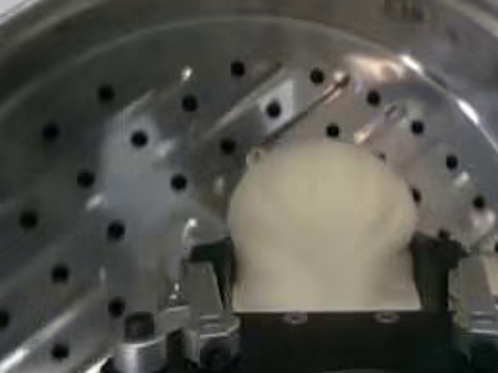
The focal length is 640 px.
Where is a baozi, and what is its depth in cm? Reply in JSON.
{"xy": [322, 214], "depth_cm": 21.8}
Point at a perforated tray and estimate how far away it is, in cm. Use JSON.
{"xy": [25, 223], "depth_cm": 23.7}
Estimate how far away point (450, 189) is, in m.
0.282
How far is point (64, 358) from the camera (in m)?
0.233
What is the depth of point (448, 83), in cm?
27.5
